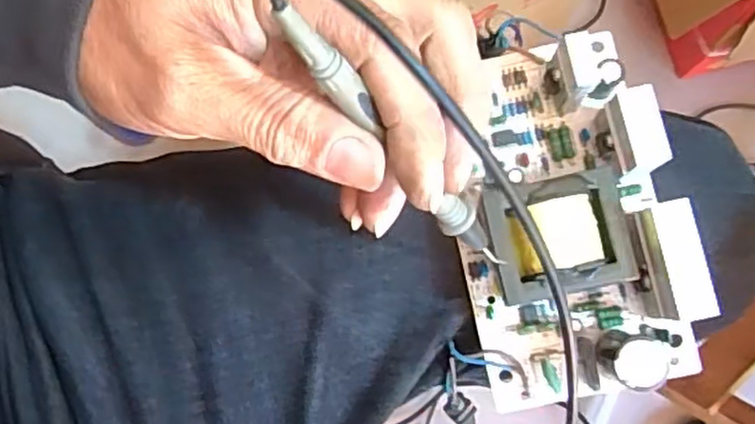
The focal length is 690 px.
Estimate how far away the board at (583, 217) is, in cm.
29.6
